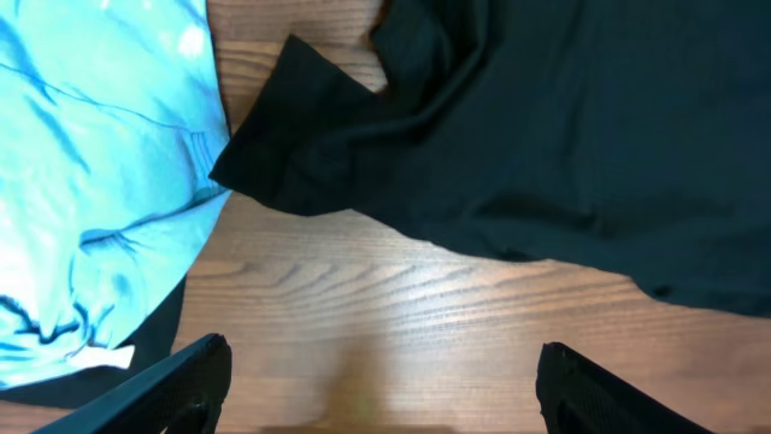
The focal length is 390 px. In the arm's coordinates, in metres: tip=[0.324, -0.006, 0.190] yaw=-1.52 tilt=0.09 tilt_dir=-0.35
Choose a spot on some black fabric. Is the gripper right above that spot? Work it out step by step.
Black fabric: pixel (68, 392)
Going straight down, the gripper lands at: (377, 177)
Offset right in the picture ≈ -0.274 m
Offset up in the picture ≈ -0.206 m
Picture right, in the arm's axes = (cos(yaw), sin(yaw)) = (cos(-1.52), sin(-1.52)) = (0.051, -0.999)
Picture up, in the arm's axes = (-sin(yaw), cos(yaw)) = (0.999, 0.051)
Move = offset right · picture right + offset up · picture up = -0.274 · (0.051, -0.999) + (-0.206) · (0.999, 0.051) = (-0.220, 0.263) m
Target = tip + move = (0.324, -0.006) + (-0.220, 0.263) = (0.104, 0.257) m
Distance to move = √((-0.220)² + 0.263²) = 0.343 m
Lined up (within 0.02 m)? 0.343 ≥ 0.02, so no
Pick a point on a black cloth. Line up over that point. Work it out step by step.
Black cloth: pixel (560, 139)
Going straight down, the gripper lands at: (377, 177)
Offset right in the picture ≈ 0.129 m
Offset up in the picture ≈ 0.018 m
Picture right, in the arm's axes = (cos(yaw), sin(yaw)) = (cos(-1.52), sin(-1.52)) = (0.051, -0.999)
Picture up, in the arm's axes = (-sin(yaw), cos(yaw)) = (0.999, 0.051)
Move = offset right · picture right + offset up · picture up = 0.129 · (0.051, -0.999) + 0.018 · (0.999, 0.051) = (0.025, -0.128) m
Target = tip + move = (0.324, -0.006) + (0.025, -0.128) = (0.349, -0.134) m
Distance to move = √(0.025² + (-0.128)²) = 0.130 m
Lined up already (within 0.02 m)? 0.130 ≥ 0.02, so no
